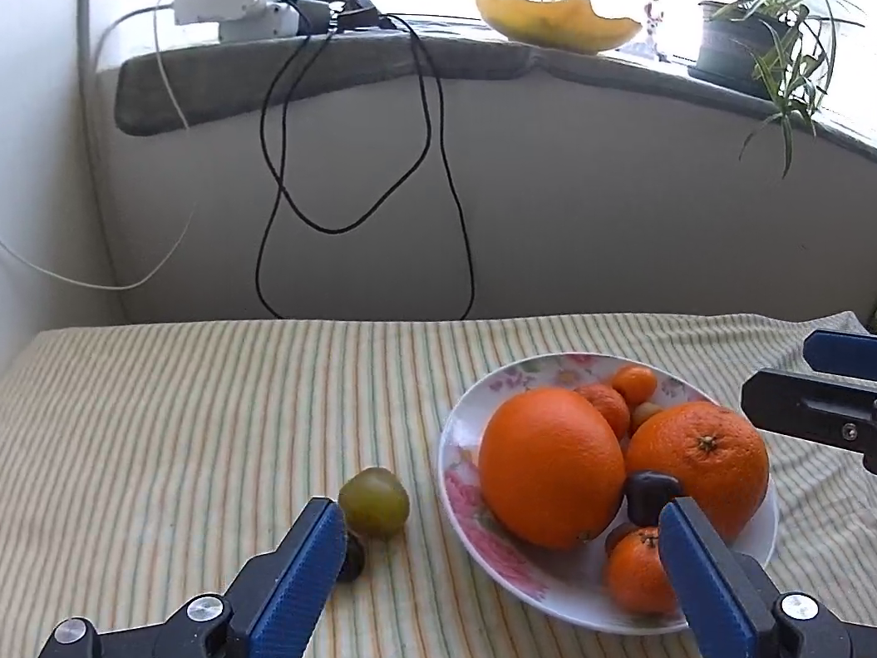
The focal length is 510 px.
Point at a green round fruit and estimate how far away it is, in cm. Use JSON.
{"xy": [376, 505], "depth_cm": 21.9}
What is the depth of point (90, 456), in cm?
22.8
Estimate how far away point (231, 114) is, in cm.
38.9
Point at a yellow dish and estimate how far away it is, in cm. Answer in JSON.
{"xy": [569, 24], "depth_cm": 41.1}
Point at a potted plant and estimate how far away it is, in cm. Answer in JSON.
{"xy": [768, 43], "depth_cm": 41.7}
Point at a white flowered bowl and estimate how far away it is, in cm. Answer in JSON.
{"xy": [564, 584], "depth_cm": 20.3}
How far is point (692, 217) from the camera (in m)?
0.574
